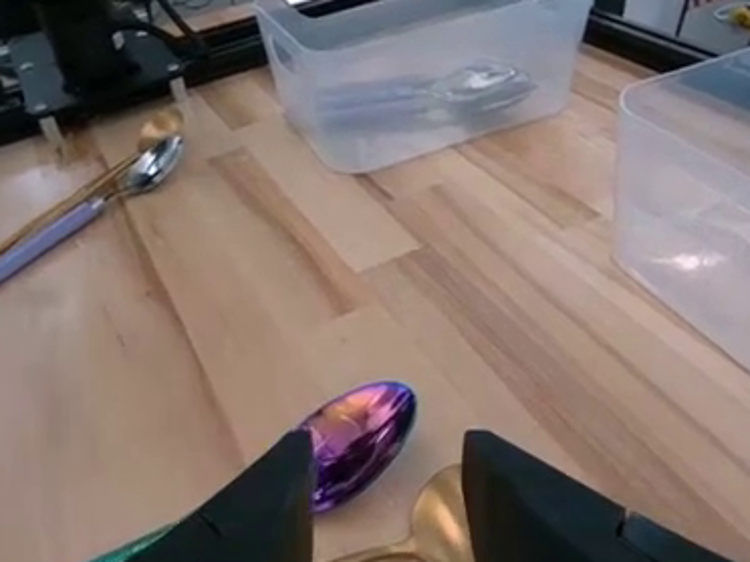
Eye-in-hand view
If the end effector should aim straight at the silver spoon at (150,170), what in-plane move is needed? Left: 13.5 cm; up: 0.9 cm
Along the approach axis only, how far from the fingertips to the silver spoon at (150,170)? 35.2 cm
